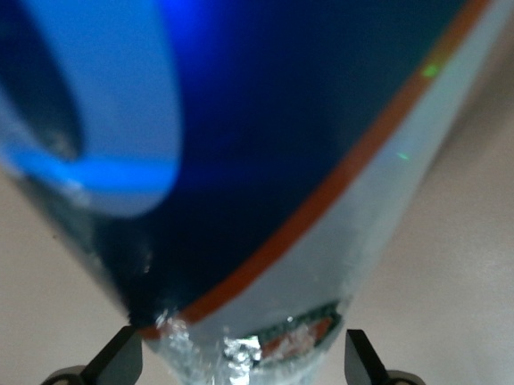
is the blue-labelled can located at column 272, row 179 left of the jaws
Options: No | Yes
No
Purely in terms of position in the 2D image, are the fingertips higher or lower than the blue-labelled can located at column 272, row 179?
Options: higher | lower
lower
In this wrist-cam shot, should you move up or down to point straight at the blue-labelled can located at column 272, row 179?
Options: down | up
up
